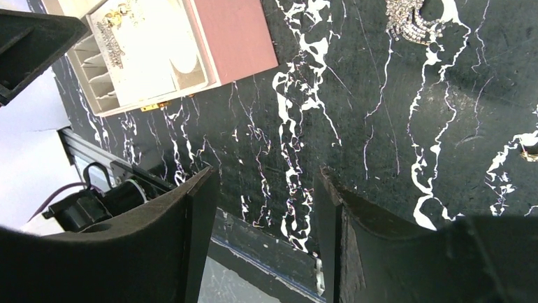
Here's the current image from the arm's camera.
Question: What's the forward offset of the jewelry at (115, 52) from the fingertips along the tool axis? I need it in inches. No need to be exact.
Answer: Around 7 inches forward.

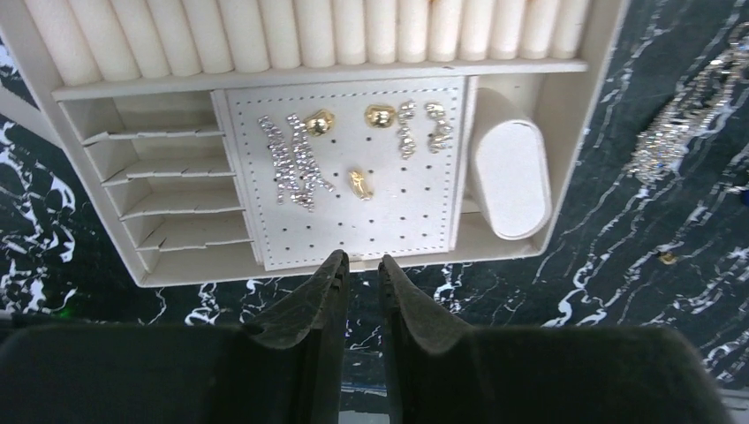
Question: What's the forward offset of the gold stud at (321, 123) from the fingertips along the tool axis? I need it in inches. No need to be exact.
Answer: Around 2 inches forward.

